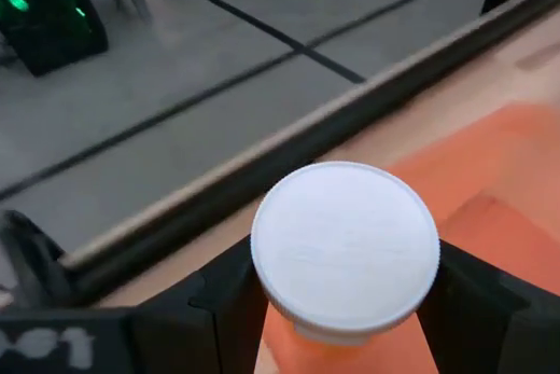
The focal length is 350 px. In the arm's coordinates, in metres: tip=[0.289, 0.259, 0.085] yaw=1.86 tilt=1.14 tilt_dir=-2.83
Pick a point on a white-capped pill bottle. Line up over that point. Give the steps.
White-capped pill bottle: pixel (346, 250)
Going straight down, the gripper lands at: (341, 244)
Offset right in the image ≈ -0.001 m
Offset up in the image ≈ -0.017 m
Image right, in the arm's axes = (cos(yaw), sin(yaw)) = (cos(1.86), sin(1.86)) = (-0.285, 0.958)
Image up, in the arm's axes = (-sin(yaw), cos(yaw)) = (-0.958, -0.285)
Move = offset right * image right + offset up * image up = -0.001 * (-0.285, 0.958) + (-0.017) * (-0.958, -0.285) = (0.017, 0.004) m
Goal = tip + move = (0.289, 0.259) + (0.017, 0.004) = (0.306, 0.263) m
Length of the move = sqrt(0.017^2 + 0.004^2) = 0.017 m
Lined up already (within 0.02 m)? 0.017 < 0.02, so yes
